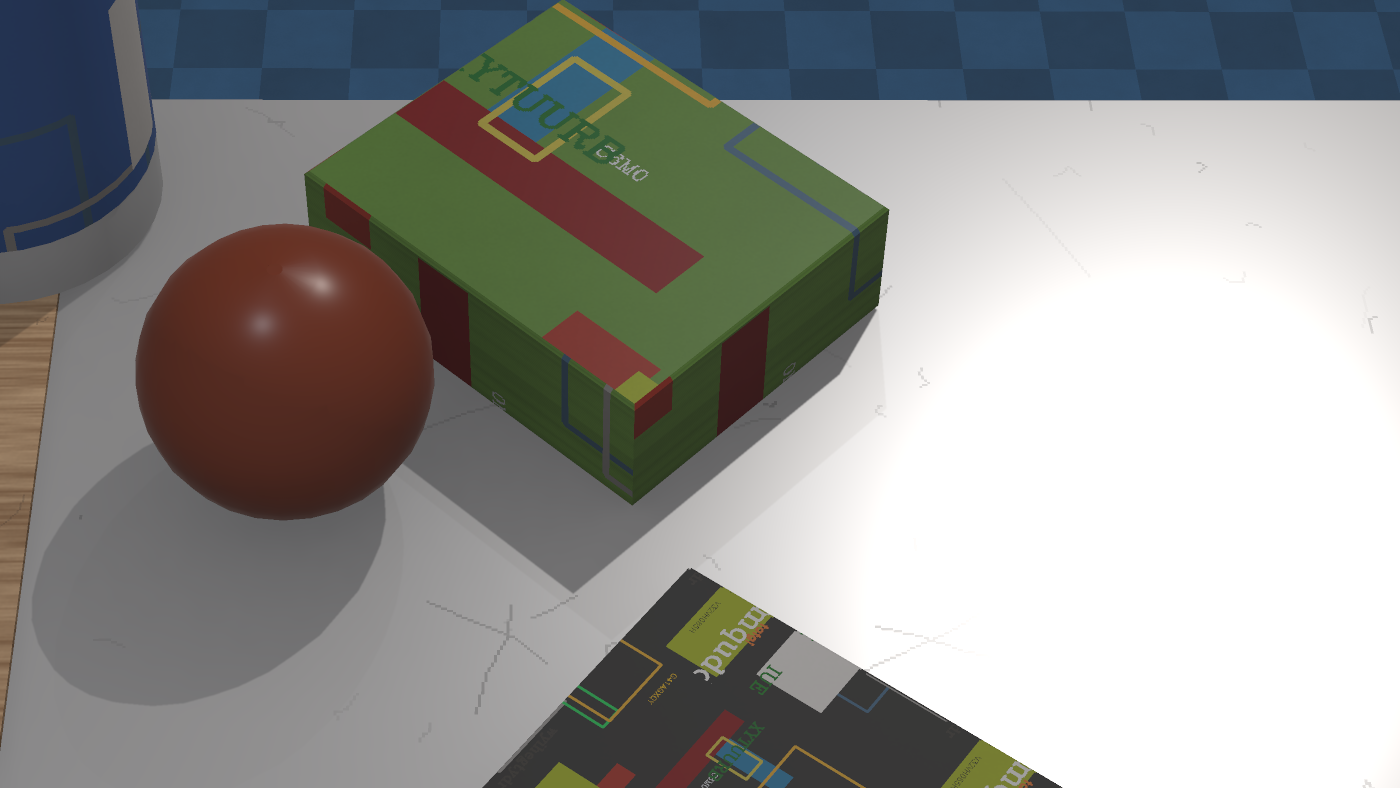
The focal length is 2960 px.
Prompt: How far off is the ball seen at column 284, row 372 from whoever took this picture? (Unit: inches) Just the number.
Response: 21.2

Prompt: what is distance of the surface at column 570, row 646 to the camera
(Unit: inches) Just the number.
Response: 22.1

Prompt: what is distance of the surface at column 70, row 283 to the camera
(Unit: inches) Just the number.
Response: 24.2

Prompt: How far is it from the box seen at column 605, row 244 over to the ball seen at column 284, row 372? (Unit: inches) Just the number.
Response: 3.2

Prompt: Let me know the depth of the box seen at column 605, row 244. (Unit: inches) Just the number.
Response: 23.2

